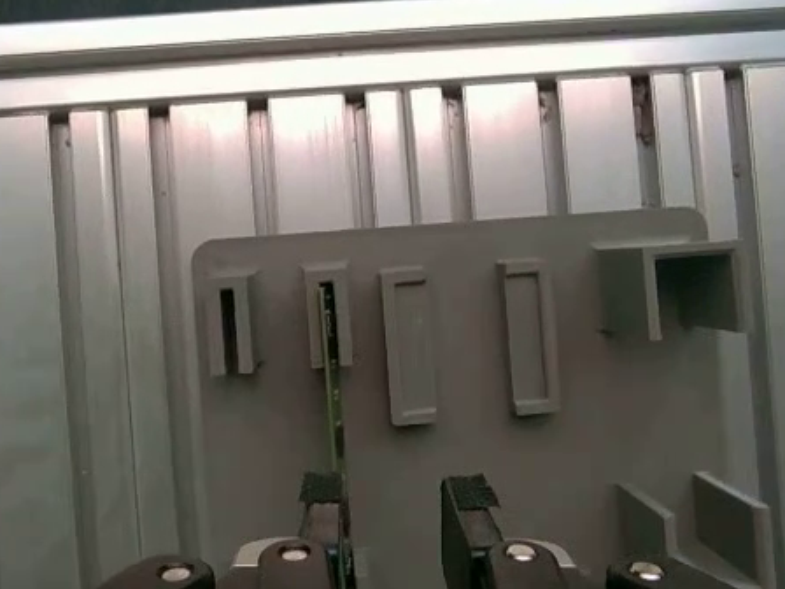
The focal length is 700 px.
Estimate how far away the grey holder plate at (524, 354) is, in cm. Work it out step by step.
True size ≈ 20.5 cm
Edge pixels: (205, 451), (719, 415)
Size in pixels = √((719 − 205)² + (451 − 415)²) = 515 px
Distance = focal length × true size ÷ size in pixels = 700 × 20.5 ÷ 515 = 27.9 cm
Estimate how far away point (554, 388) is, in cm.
26.3
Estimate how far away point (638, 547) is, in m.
0.26
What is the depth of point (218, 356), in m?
0.25
